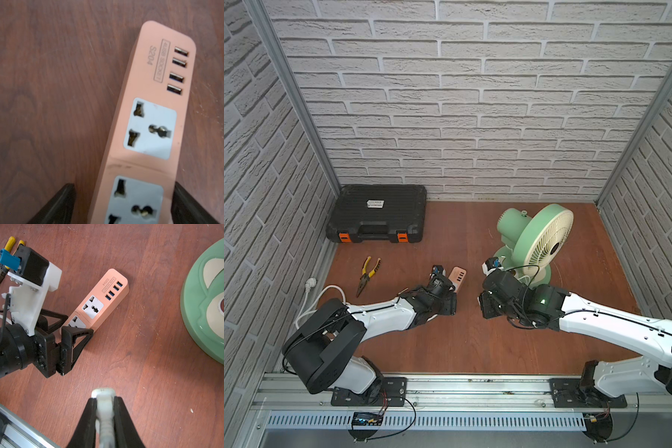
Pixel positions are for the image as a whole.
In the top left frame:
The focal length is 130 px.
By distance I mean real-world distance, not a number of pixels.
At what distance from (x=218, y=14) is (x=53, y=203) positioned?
9.29 inches

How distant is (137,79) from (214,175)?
4.56 inches

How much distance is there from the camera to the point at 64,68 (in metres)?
0.113

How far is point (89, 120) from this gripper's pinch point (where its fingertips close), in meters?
0.055

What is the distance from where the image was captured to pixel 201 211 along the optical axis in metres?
0.062

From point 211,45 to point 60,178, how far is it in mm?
196

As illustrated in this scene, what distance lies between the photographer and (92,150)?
0.105 meters

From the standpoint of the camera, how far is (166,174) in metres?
0.079

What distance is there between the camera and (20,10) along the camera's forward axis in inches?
4.60

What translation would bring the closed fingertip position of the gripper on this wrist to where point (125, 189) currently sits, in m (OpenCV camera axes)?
(0.000, -0.008, -0.018)

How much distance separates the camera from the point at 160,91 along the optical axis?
0.287 feet

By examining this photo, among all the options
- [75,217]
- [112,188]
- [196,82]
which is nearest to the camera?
[112,188]

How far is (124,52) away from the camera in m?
0.121

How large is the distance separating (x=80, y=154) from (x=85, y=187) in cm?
2.4

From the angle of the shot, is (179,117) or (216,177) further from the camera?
(216,177)

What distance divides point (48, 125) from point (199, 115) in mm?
139

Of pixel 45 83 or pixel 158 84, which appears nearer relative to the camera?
pixel 158 84

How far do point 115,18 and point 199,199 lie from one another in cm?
18.0

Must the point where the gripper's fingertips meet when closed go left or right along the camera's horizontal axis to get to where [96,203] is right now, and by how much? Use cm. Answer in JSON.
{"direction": "left", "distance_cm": 1.8}

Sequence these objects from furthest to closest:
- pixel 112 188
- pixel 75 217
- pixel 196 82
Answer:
1. pixel 196 82
2. pixel 75 217
3. pixel 112 188

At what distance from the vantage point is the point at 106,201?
75 millimetres

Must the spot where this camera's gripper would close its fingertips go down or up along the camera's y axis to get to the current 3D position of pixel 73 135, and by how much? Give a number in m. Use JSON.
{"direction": "up", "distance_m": 0.034}

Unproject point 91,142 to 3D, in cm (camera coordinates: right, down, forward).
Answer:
(-1.6, 2.4, 10.6)

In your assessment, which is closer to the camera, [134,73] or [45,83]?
[134,73]

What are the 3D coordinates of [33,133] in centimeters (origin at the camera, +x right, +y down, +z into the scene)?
(-6.0, 1.6, 10.3)

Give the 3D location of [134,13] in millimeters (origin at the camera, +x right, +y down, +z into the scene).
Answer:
(23, -95, 129)

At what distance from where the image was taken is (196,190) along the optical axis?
108 millimetres
